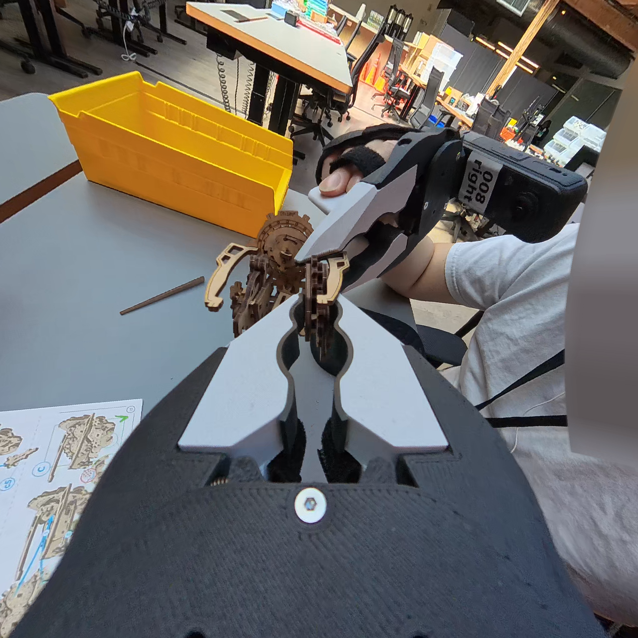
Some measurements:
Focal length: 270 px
is the camera less than 10 centimetres away from point <377, 181>

no

is the camera less than 50 centimetres away from point <478, 199>

yes

is the camera less than 100 centimetres away from point <6, 10>

no

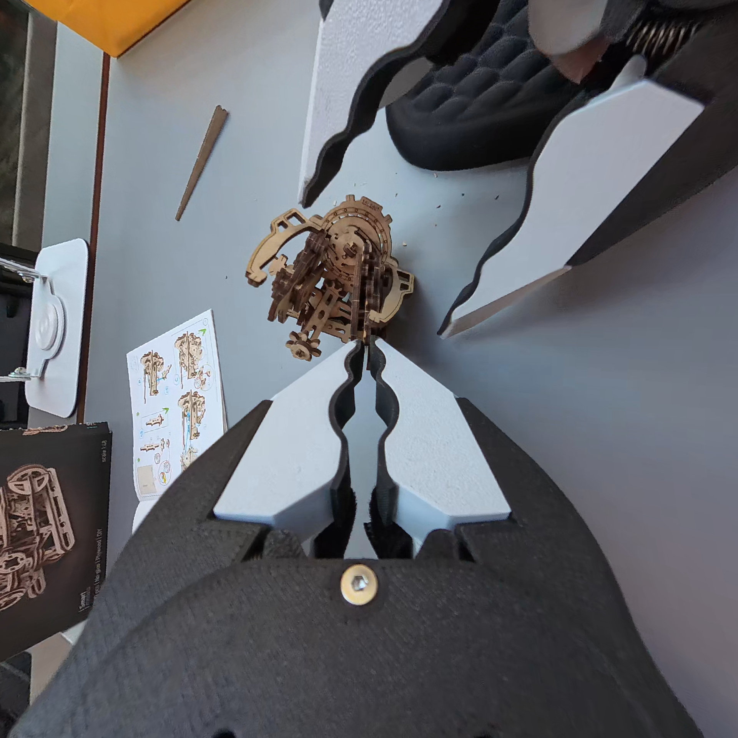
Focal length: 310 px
is the camera less than 4 centimetres away from point <550, 34>

no

is the camera less than 60 centimetres away from point <85, 211>

yes

is the camera less than 10 centimetres away from point <157, 176>

no

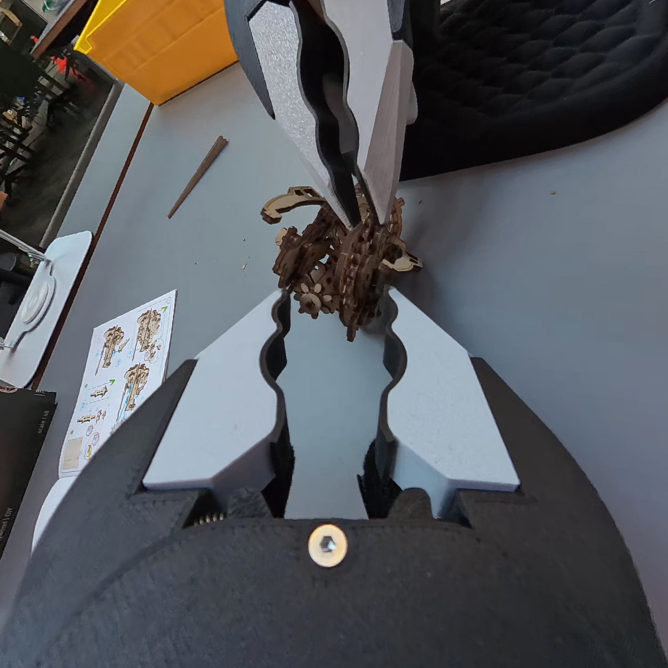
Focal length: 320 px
is the camera less than 200 centimetres away from point <103, 125>

no

is the camera less than 30 centimetres away from point <651, 52>

yes

is the camera less than 60 centimetres away from point <87, 311>

yes

